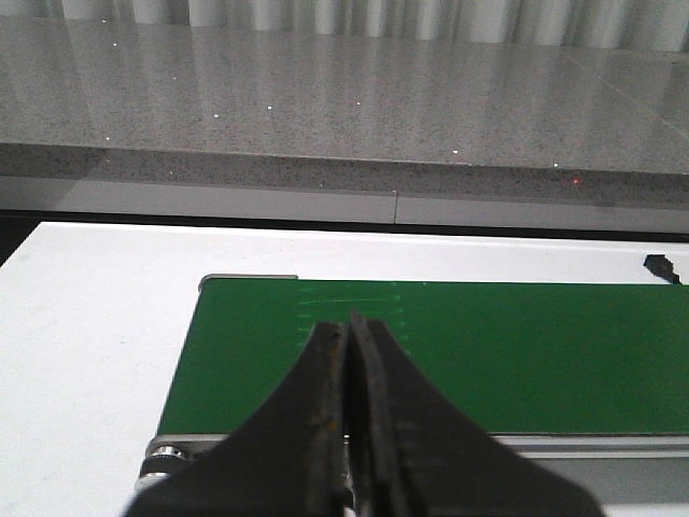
Prompt: Pixel (108, 233) further away than the green belt at (516, 354)? True or false?
Response: True.

Prompt: Is pixel (610, 35) farther from the camera than pixel (477, 212)? True or false?
Response: True.

Prompt: At what distance from the camera does pixel (390, 366) appear (m)? Digits only.
Response: 0.095

Prompt: Estimate depth: pixel (599, 24). (Unit: m) Digits only.
Response: 1.117

Prompt: Can you tell how far pixel (96, 434) is from the camera (m)? Digits only.
Response: 0.388

